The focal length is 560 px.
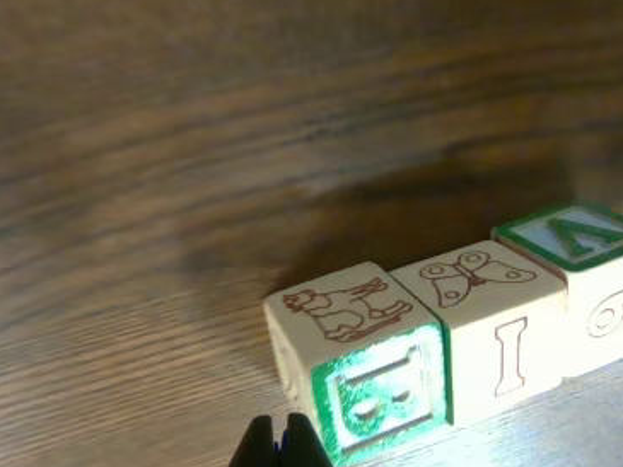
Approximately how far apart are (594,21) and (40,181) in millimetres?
134

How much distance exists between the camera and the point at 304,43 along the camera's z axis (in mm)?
116

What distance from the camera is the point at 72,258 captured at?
0.113m

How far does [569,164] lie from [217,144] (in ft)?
0.316

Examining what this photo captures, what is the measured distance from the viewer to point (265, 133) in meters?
0.119

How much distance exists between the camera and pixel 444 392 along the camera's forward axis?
0.123m

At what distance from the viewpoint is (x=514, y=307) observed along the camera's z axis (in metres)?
0.121

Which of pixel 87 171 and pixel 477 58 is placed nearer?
pixel 87 171

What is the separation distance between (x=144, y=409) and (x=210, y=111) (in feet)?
0.241

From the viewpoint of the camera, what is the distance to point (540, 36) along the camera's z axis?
13.5 cm

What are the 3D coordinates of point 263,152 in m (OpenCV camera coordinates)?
(-0.011, -0.018, 0.121)

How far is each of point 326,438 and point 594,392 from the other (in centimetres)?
12.4

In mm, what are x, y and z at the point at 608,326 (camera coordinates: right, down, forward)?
(70, 22, 134)

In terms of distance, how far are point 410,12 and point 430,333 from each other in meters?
0.069

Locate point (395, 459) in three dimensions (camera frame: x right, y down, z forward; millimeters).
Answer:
(26, 70, 171)

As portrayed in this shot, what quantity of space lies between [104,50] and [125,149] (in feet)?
0.062

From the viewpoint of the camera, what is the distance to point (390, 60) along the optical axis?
12.4 centimetres

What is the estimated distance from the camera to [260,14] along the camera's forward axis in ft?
0.362

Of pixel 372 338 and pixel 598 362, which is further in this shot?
pixel 598 362

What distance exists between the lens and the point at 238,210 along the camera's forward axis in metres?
0.123
